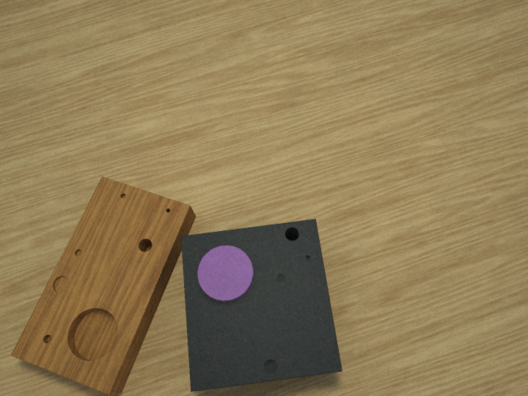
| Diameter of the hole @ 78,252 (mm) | 7 |
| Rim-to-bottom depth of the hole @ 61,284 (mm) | 4 |
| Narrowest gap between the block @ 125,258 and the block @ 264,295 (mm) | 10 |
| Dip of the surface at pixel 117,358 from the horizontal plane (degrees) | 0 |
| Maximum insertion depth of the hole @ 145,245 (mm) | 26 |
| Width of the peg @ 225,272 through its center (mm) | 48 |
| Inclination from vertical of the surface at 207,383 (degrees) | 90 |
